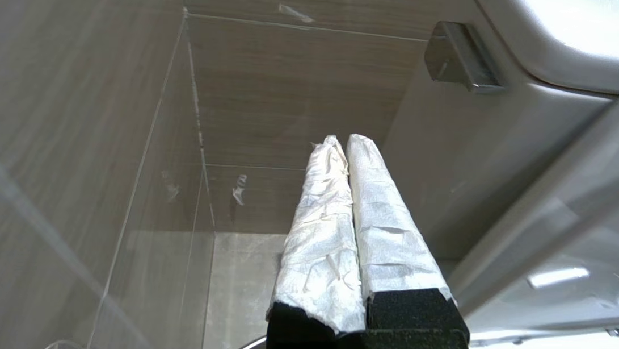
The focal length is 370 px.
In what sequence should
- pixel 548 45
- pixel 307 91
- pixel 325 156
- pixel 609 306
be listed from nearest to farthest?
1. pixel 325 156
2. pixel 548 45
3. pixel 609 306
4. pixel 307 91

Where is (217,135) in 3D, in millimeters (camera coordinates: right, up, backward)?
(-157, 66, -623)

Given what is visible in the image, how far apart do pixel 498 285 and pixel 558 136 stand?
0.406ft

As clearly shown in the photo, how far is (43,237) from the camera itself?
166 millimetres

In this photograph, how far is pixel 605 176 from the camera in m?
0.218

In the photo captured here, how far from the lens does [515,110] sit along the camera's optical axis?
0.251m

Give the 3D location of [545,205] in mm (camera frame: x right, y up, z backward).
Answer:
(162, -21, -252)

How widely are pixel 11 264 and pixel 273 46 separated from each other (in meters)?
0.405

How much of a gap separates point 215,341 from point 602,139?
75.4 centimetres

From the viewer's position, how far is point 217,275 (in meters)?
0.844

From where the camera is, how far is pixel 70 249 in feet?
0.627

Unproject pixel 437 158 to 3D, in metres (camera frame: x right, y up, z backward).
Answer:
(0.119, 0.015, -0.342)

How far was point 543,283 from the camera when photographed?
0.285m

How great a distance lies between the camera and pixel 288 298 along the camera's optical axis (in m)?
0.075

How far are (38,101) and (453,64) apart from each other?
258mm

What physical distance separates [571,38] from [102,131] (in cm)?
29.0

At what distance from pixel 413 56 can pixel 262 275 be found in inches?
23.02

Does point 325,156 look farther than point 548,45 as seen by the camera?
No

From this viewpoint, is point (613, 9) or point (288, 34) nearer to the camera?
point (613, 9)

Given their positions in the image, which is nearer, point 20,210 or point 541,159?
point 20,210

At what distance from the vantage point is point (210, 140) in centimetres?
63.0

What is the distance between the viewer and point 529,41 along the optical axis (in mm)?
232

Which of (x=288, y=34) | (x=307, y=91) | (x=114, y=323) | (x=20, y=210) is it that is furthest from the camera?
(x=307, y=91)
